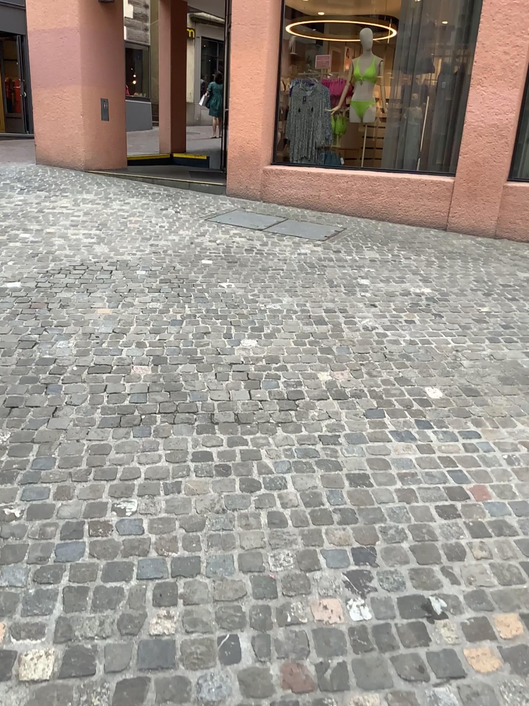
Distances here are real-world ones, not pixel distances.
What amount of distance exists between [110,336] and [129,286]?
85 cm

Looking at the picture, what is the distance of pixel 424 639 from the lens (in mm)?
1709

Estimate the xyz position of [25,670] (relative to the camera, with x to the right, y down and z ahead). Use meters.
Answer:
(-0.64, 0.87, 1.57)

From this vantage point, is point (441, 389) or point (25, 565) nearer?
point (25, 565)

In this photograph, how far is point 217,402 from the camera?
9.50 feet

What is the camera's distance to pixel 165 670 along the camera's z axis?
1.59m

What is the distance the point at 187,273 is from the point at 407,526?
9.78ft

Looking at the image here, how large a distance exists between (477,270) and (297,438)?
298 cm

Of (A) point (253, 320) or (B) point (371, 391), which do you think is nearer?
(B) point (371, 391)

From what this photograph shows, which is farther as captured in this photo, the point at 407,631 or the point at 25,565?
the point at 25,565

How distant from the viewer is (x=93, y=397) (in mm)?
2881

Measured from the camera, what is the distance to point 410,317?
3949 millimetres

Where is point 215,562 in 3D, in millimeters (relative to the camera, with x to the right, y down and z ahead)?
(-161, 719, 1940)

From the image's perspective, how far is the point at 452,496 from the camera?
230 centimetres

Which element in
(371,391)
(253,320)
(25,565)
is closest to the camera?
(25,565)

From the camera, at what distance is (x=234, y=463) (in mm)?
2453

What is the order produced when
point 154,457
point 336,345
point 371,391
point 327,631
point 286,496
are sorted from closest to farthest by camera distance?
1. point 327,631
2. point 286,496
3. point 154,457
4. point 371,391
5. point 336,345

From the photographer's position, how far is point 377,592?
185 cm

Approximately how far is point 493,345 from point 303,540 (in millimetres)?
2107

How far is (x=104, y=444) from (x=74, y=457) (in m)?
0.15

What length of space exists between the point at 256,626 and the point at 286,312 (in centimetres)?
249

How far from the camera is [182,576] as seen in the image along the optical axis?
1.88 m

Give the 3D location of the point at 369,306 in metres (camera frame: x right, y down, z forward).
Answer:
(0.74, -0.27, 4.12)
